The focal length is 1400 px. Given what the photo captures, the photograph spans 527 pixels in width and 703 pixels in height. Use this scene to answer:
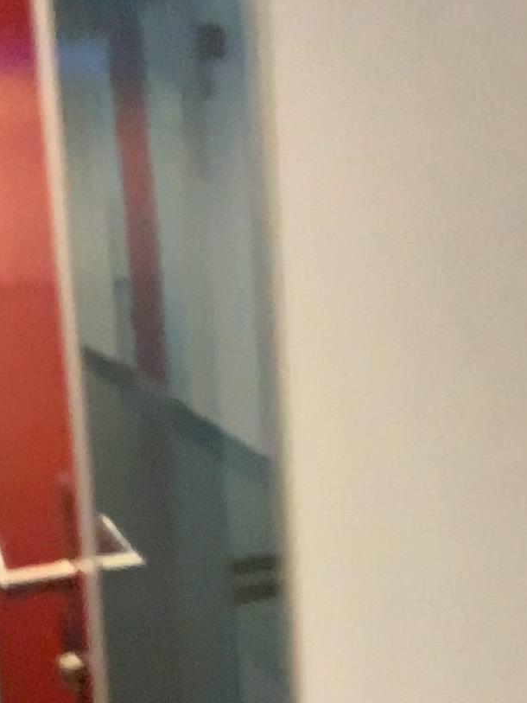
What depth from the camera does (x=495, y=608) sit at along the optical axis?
367 mm

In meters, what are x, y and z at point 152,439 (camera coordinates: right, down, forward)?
(-0.08, 0.06, 0.96)

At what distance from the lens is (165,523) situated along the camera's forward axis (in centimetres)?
97

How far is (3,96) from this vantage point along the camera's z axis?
1128 millimetres

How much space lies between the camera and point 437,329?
1.28 ft

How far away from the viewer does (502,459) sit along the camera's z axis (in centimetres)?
35

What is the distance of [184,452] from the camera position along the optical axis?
0.95 m

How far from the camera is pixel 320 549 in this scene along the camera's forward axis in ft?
1.56

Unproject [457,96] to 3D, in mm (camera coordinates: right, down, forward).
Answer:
(51, -68, 371)

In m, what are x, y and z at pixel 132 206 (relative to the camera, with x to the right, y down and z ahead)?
(-0.09, -0.10, 0.96)

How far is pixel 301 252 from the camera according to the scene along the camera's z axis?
1.58ft

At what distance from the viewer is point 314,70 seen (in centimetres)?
46
